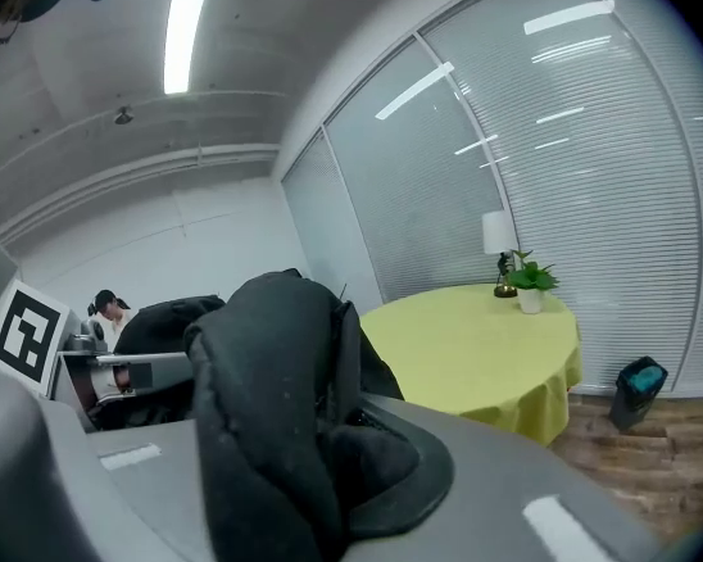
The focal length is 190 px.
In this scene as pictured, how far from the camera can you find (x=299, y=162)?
2.06 m

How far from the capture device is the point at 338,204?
72.52 inches

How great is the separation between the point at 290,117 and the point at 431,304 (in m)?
2.54

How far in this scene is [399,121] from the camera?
1130 millimetres

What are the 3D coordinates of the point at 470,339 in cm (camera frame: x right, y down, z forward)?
(41.3, 19.8, 60.4)

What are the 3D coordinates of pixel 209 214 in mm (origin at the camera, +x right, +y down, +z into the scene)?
(-1820, -882, 2084)

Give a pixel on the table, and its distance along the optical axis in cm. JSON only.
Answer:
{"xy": [477, 339], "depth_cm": 58.6}

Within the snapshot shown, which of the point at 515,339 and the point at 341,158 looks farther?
the point at 341,158

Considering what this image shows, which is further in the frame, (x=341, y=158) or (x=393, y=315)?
(x=341, y=158)

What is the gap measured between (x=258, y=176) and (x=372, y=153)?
1995 millimetres

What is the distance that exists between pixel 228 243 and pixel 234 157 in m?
1.11

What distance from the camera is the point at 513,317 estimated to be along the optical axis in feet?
2.01

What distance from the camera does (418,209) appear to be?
1.28 meters

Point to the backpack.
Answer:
(264,422)

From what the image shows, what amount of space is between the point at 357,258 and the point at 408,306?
853 millimetres

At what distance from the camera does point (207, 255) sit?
79.83 inches

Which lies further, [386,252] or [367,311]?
[367,311]

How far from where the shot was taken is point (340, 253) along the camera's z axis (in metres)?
2.05

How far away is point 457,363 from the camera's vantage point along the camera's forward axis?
20.10 inches
